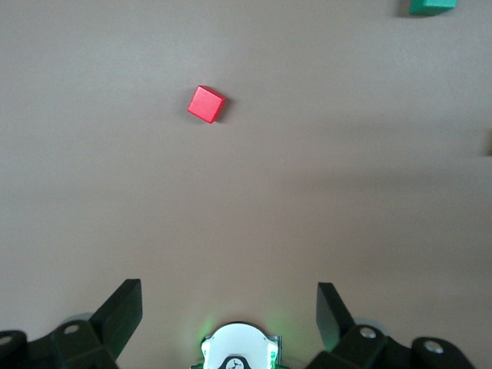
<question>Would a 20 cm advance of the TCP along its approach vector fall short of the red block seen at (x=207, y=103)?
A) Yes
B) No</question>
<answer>A) Yes</answer>
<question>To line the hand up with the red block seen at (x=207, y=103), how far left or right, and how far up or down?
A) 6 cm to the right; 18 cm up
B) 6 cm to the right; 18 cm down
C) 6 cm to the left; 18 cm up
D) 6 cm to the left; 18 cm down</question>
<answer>C) 6 cm to the left; 18 cm up</answer>
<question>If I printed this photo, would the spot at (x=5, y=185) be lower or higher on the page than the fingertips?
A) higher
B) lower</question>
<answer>A) higher</answer>
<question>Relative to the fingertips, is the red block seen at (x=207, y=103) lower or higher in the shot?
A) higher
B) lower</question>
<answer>A) higher</answer>
